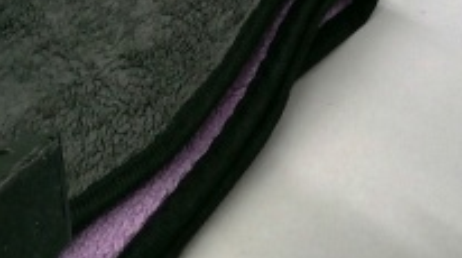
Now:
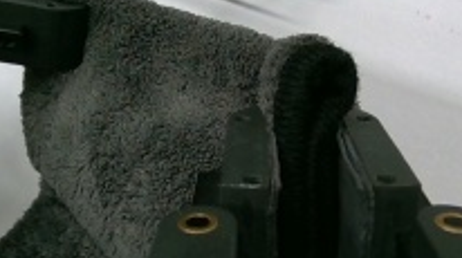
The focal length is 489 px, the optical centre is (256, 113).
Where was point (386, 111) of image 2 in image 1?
out of view
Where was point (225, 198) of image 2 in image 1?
on the gripper
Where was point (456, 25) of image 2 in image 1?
out of view
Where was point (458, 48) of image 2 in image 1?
out of view
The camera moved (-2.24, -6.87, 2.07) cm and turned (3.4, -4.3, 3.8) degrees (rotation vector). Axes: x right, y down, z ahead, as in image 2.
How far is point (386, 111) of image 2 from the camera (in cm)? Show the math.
In image 1: out of view, so can't triangulate
Depth ≈ 20.4 cm
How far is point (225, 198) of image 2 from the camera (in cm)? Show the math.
In image 1: it moves with the camera, so can't triangulate
Depth ≈ 7.6 cm
